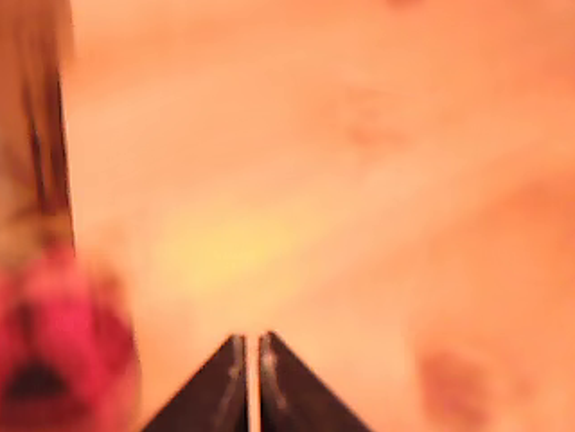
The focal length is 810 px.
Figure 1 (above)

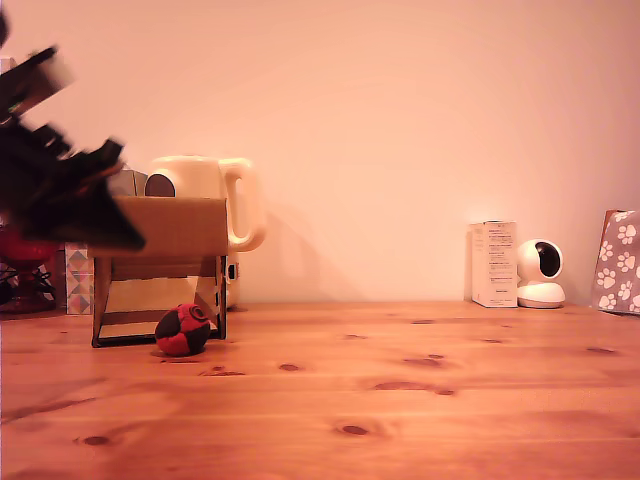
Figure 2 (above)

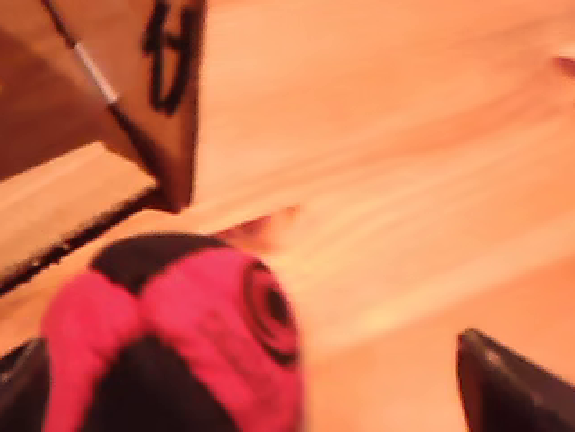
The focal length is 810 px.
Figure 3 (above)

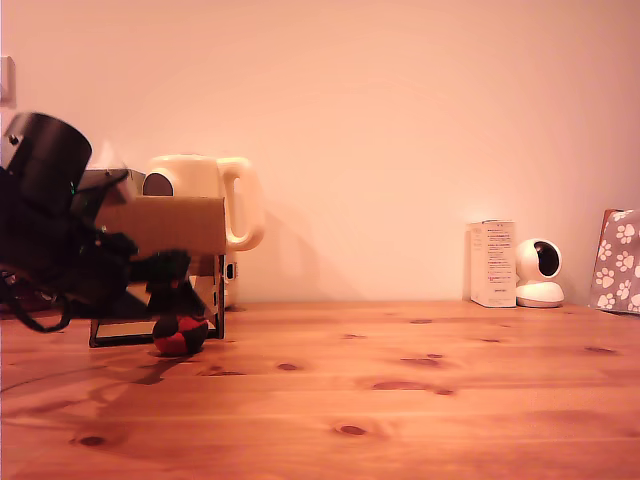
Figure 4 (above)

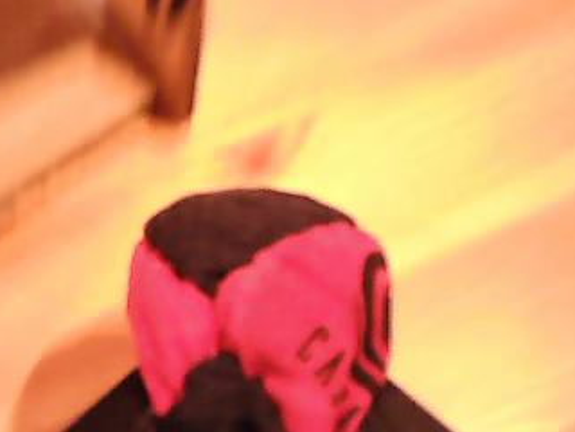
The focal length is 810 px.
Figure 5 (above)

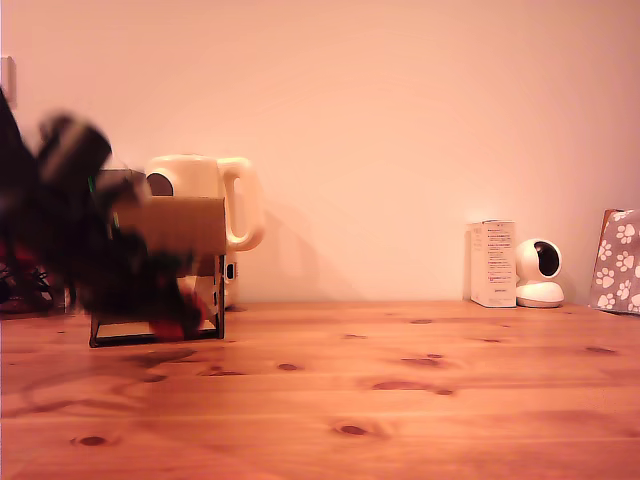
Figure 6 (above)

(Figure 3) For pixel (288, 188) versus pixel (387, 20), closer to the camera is pixel (288, 188).
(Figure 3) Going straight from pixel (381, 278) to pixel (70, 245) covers 0.077 m.
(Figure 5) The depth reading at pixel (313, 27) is 0.214 m.
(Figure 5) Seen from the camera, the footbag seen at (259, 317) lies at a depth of 0.085 m.
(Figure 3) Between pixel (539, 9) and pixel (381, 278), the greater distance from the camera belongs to pixel (539, 9).
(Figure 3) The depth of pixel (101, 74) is 0.216 m.
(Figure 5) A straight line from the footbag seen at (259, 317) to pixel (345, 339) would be 0.011 m long.
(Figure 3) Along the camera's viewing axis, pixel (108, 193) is 0.206 m out.
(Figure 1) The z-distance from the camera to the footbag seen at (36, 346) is 0.258 m.
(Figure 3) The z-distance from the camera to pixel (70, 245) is 0.197 m.
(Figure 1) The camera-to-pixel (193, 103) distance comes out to 0.341 m.
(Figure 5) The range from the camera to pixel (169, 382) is 0.090 m.
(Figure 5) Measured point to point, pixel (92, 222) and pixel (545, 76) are 0.124 m apart.
